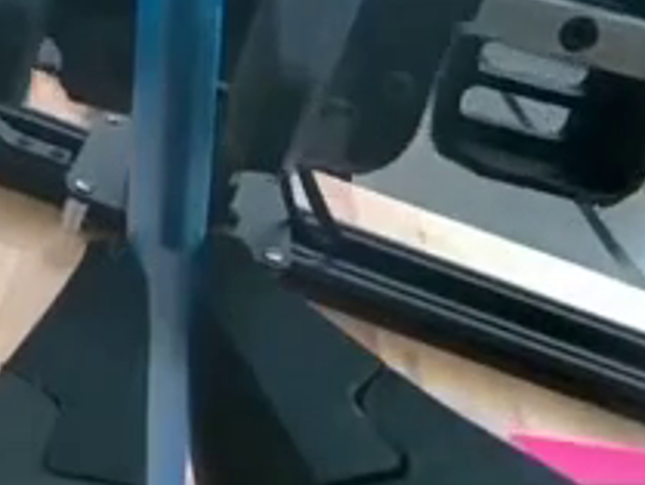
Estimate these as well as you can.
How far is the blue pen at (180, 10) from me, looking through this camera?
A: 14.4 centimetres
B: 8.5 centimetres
B
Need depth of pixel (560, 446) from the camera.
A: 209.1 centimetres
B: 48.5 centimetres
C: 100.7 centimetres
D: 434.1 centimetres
B
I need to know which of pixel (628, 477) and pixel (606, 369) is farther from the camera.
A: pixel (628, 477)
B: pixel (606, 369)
B
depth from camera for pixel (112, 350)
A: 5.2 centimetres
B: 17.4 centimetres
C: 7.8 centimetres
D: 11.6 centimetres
C
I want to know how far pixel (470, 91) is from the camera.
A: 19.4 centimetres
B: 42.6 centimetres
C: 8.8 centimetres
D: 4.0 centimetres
A
